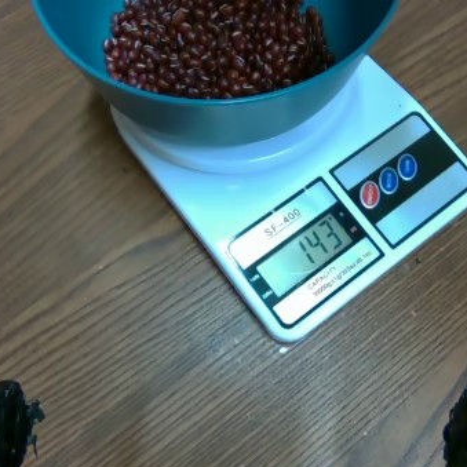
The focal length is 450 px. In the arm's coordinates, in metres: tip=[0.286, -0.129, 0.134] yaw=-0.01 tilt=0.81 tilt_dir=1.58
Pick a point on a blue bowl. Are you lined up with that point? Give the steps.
Blue bowl: pixel (239, 121)
Going straight down, the gripper lands at: (250, 412)
Gap right in the picture ≈ -0.005 m
Gap up in the picture ≈ 0.114 m
Picture right, in the arm's axes = (cos(yaw), sin(yaw)) = (cos(-0.01), sin(-0.01)) = (1.000, -0.010)
Picture up, in the arm's axes = (-sin(yaw), cos(yaw)) = (0.010, 1.000)
Move = gap right * picture right + gap up * picture up = -0.005 * (1.000, -0.010) + 0.114 * (0.010, 1.000) = (-0.004, 0.114) m
Goal = tip + move = (0.286, -0.129) + (-0.004, 0.114) = (0.282, -0.015) m
Length of the move = sqrt((-0.004)^2 + 0.114^2) = 0.114 m
Lined up (within 0.02 m)? 0.114 >= 0.02, so no
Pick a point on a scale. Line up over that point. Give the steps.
Scale: pixel (309, 205)
Going straight down, the gripper lands at: (250, 412)
Gap right in the picture ≈ 0.031 m
Gap up in the picture ≈ 0.106 m
Picture right, in the arm's axes = (cos(yaw), sin(yaw)) = (cos(-0.01), sin(-0.01)) = (1.000, -0.010)
Picture up, in the arm's axes = (-sin(yaw), cos(yaw)) = (0.010, 1.000)
Move = gap right * picture right + gap up * picture up = 0.031 * (1.000, -0.010) + 0.106 * (0.010, 1.000) = (0.032, 0.106) m
Goal = tip + move = (0.286, -0.129) + (0.032, 0.106) = (0.318, -0.023) m
Length of the move = sqrt(0.032^2 + 0.106^2) = 0.111 m
Already lined up (within 0.02 m)? 0.111 >= 0.02, so no
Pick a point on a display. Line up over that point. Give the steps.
Display: pixel (321, 241)
Going straight down, the gripper lands at: (250, 412)
Gap right in the picture ≈ 0.037 m
Gap up in the picture ≈ 0.086 m
Picture right, in the arm's axes = (cos(yaw), sin(yaw)) = (cos(-0.01), sin(-0.01)) = (1.000, -0.010)
Picture up, in the arm's axes = (-sin(yaw), cos(yaw)) = (0.010, 1.000)
Move = gap right * picture right + gap up * picture up = 0.037 * (1.000, -0.010) + 0.086 * (0.010, 1.000) = (0.038, 0.086) m
Goal = tip + move = (0.286, -0.129) + (0.038, 0.086) = (0.324, -0.043) m
Length of the move = sqrt(0.038^2 + 0.086^2) = 0.094 m
Already lined up (within 0.02 m)? 0.094 >= 0.02, so no
